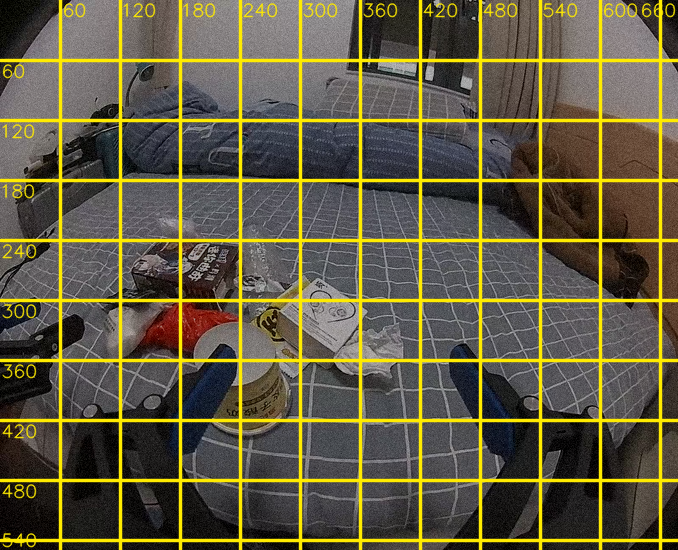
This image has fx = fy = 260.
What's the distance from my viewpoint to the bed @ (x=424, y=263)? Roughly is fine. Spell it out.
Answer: Forty-five centimetres
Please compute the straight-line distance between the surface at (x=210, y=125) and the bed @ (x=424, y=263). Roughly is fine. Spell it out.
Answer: Eighty-seven centimetres
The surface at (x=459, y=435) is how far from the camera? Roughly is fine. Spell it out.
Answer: Twenty centimetres
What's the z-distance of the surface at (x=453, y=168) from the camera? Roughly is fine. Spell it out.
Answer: Seventy-seven centimetres
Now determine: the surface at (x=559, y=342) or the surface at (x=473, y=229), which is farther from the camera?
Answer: The surface at (x=473, y=229)
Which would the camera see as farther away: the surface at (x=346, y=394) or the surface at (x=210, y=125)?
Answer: The surface at (x=210, y=125)
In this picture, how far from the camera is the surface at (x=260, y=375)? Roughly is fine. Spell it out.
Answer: Seventeen centimetres
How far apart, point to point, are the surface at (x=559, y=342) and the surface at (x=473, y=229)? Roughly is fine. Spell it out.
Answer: Forty-two centimetres
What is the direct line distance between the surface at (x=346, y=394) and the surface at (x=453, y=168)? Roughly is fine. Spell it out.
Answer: Eighty-one centimetres
